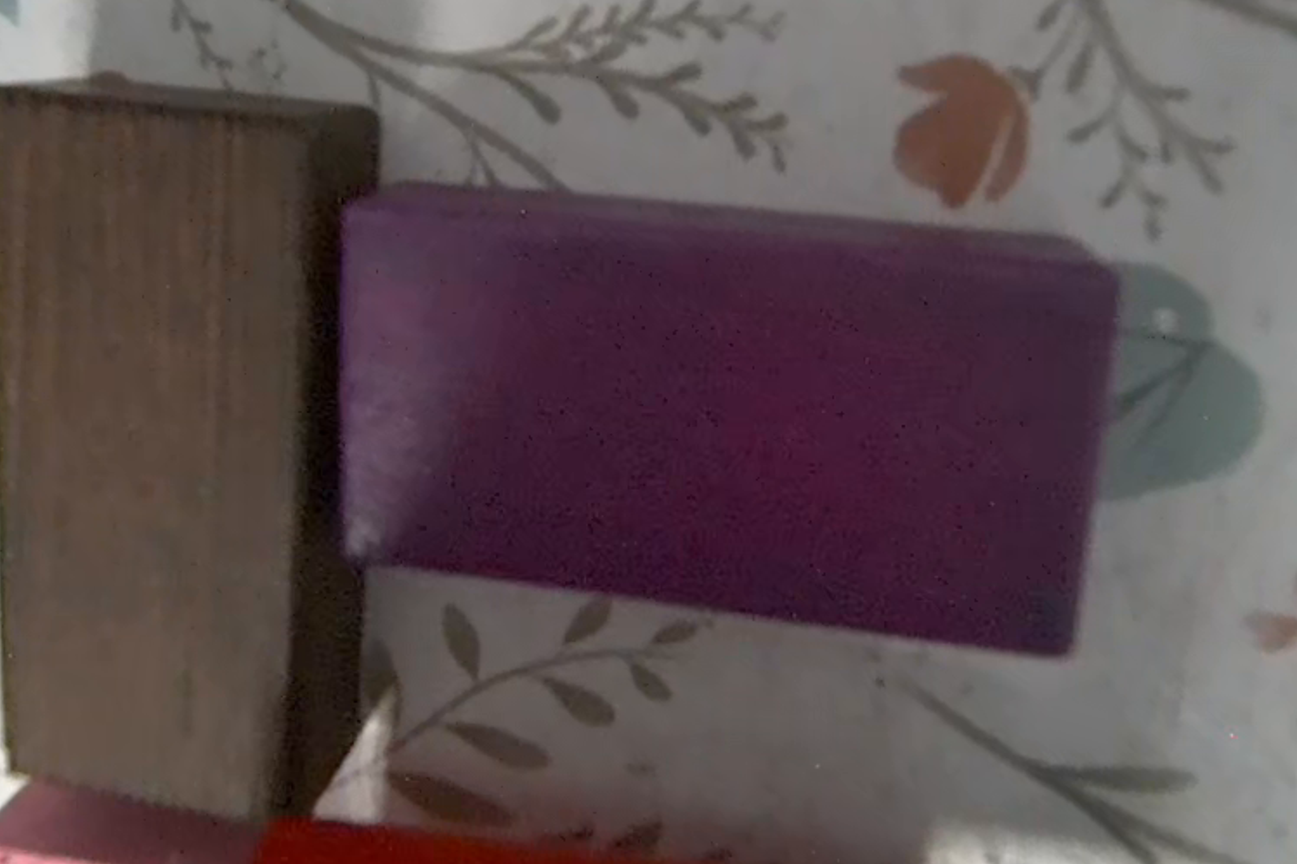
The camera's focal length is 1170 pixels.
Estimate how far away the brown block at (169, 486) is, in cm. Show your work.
Actual size ≈ 6.0 cm
Endpoints: (159, 803), (183, 92)
Size in pixels = √((183 − 159)² + (803 − 92)²) = 711 px
Distance from the camera = focal length × actual size / size in pixels = 1170 × 6.0 / 711 = 9.9 cm
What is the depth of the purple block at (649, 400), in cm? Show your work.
Actual size ≈ 5.8 cm
Endpoints: (342, 366), (1099, 452)
Size in pixels = √((1099 − 342)² + (452 − 366)²) = 762 px
Distance from the camera = focal length × actual size / size in pixels = 1170 × 5.8 / 762 = 8.9 cm
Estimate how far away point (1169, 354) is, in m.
0.097
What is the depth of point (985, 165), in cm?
9.7
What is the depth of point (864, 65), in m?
0.097
